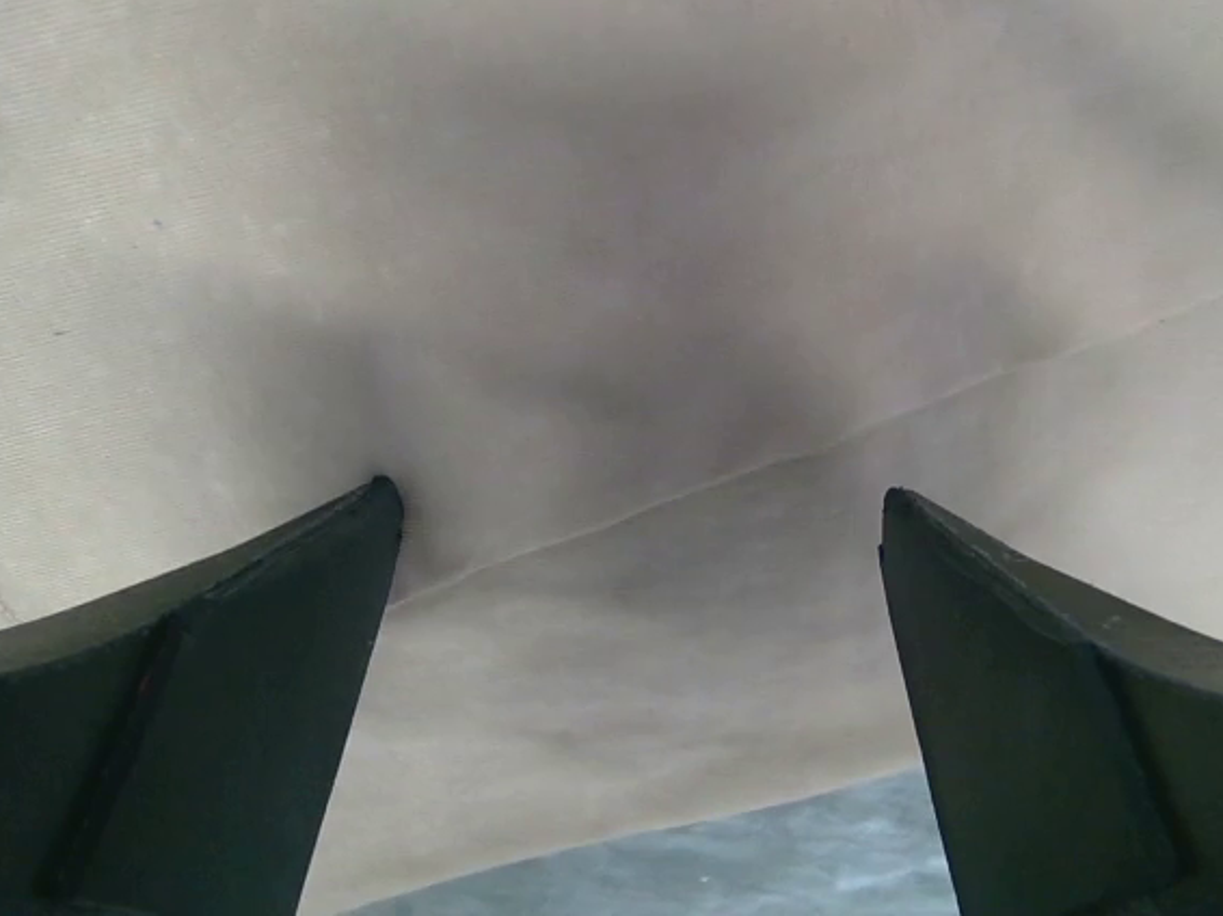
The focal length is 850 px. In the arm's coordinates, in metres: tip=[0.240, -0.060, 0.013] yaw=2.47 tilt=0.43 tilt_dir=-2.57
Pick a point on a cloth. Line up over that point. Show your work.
Cloth: at (660, 219)
Spot straight below the gripper: (630, 477)
Offset right in the picture ≈ 0.005 m
Offset up in the picture ≈ 0.049 m
Picture right, in the arm's axes = (cos(yaw), sin(yaw)) = (cos(2.47), sin(2.47)) = (-0.783, 0.622)
Picture up, in the arm's axes = (-sin(yaw), cos(yaw)) = (-0.622, -0.783)
Move = offset right × picture right + offset up × picture up = 0.005 × (-0.783, 0.622) + 0.049 × (-0.622, -0.783) = (-0.034, -0.035) m
Goal = tip + move = (0.240, -0.060) + (-0.034, -0.035) = (0.206, -0.095) m
Length of the move = √((-0.034)² + (-0.035)²) = 0.049 m
Lined up to begin with (within 0.02 m)? 0.049 ≥ 0.02, so no
